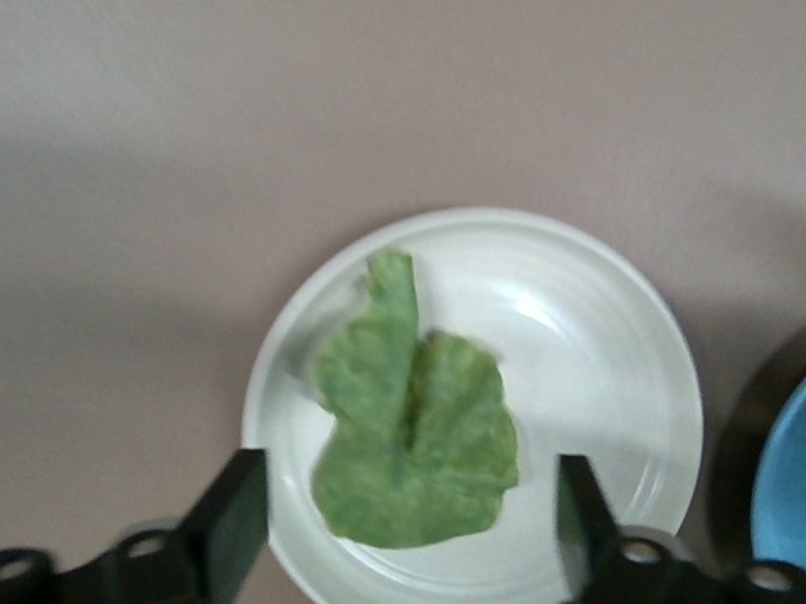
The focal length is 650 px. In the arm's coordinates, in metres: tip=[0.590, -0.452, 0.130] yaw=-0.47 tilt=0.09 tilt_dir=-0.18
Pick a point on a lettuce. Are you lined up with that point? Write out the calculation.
Lettuce: at (409, 433)
Going straight down, the gripper lands at: (407, 383)
Gap right in the picture ≈ 0.001 m
Gap up in the picture ≈ -0.023 m
Picture right, in the arm's axes = (cos(yaw), sin(yaw)) = (cos(-0.47), sin(-0.47)) = (0.892, -0.453)
Picture up, in the arm's axes = (-sin(yaw), cos(yaw)) = (0.453, 0.892)
Move = gap right × picture right + gap up × picture up = 0.001 × (0.892, -0.453) + (-0.023) × (0.453, 0.892) = (-0.010, -0.021) m
Target = tip + move = (0.590, -0.452) + (-0.010, -0.021) = (0.580, -0.473) m
Length of the move = √((-0.010)² + (-0.021)²) = 0.023 m
Lined up (within 0.02 m)? 0.023 ≥ 0.02, so no
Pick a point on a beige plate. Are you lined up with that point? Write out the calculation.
Beige plate: at (615, 360)
Going straight down, the gripper lands at: (407, 383)
Gap right in the picture ≈ 0.092 m
Gap up in the picture ≈ 0.004 m
Picture right, in the arm's axes = (cos(yaw), sin(yaw)) = (cos(-0.47), sin(-0.47)) = (0.892, -0.453)
Picture up, in the arm's axes = (-sin(yaw), cos(yaw)) = (0.453, 0.892)
Move = gap right × picture right + gap up × picture up = 0.092 × (0.892, -0.453) + 0.004 × (0.453, 0.892) = (0.084, -0.038) m
Target = tip + move = (0.590, -0.452) + (0.084, -0.038) = (0.674, -0.490) m
Length of the move = √(0.084² + (-0.038)²) = 0.092 m
Lined up (within 0.02 m)? 0.092 ≥ 0.02, so no
